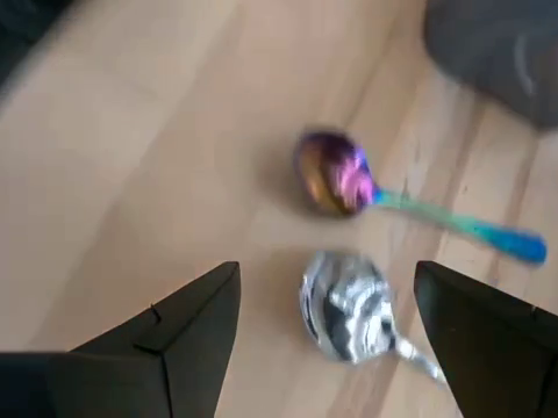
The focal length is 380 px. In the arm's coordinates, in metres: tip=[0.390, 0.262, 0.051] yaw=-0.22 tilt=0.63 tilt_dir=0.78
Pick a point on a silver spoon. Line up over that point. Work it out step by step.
Silver spoon: pixel (347, 308)
Going straight down, the gripper lands at: (273, 275)
Offset right in the image ≈ 0.023 m
Offset up in the image ≈ -0.013 m
Image right, in the arm's axes = (cos(yaw), sin(yaw)) = (cos(-0.22), sin(-0.22)) = (0.976, -0.218)
Image up, in the arm's axes = (-sin(yaw), cos(yaw)) = (0.218, 0.976)
Move = offset right * image right + offset up * image up = 0.023 * (0.976, -0.218) + (-0.013) * (0.218, 0.976) = (0.020, -0.018) m
New position = tip + move = (0.390, 0.262) + (0.020, -0.018) = (0.410, 0.244) m
Distance to move = sqrt(0.020^2 + (-0.018)^2) = 0.027 m
Lined up before moving (within 0.02 m)? 0.027 >= 0.02, so no
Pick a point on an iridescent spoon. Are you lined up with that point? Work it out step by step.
Iridescent spoon: pixel (336, 185)
Going straight down, the gripper lands at: (273, 275)
Offset right in the image ≈ 0.019 m
Offset up in the image ≈ 0.034 m
Image right, in the arm's axes = (cos(yaw), sin(yaw)) = (cos(-0.22), sin(-0.22)) = (0.976, -0.218)
Image up, in the arm's axes = (-sin(yaw), cos(yaw)) = (0.218, 0.976)
Move = offset right * image right + offset up * image up = 0.019 * (0.976, -0.218) + 0.034 * (0.218, 0.976) = (0.026, 0.029) m
New position = tip + move = (0.390, 0.262) + (0.026, 0.029) = (0.416, 0.291) m
Distance to move = sqrt(0.026^2 + 0.029^2) = 0.039 m
Lined up (within 0.02 m)? 0.039 >= 0.02, so no
